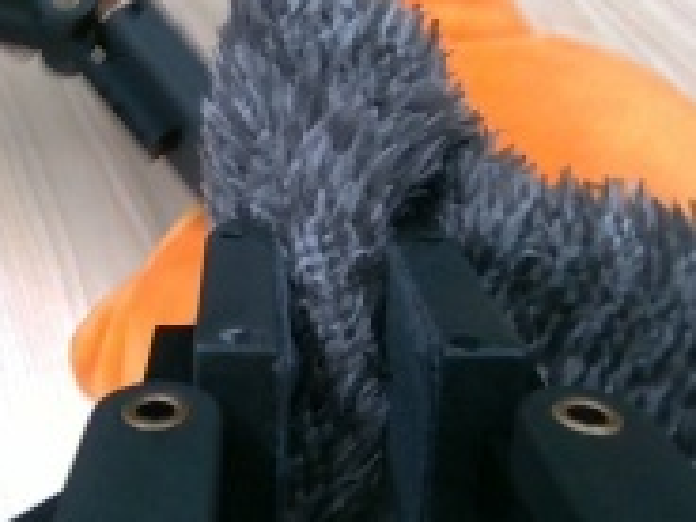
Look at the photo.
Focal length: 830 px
[INFO] closer to viewer the grey cloth seen at (330, 145) vs point (164, 62): the grey cloth seen at (330, 145)
[INFO] point (622, 255) camera range: 9.3 cm
[INFO] estimated depth of point (187, 433): 6.3 cm
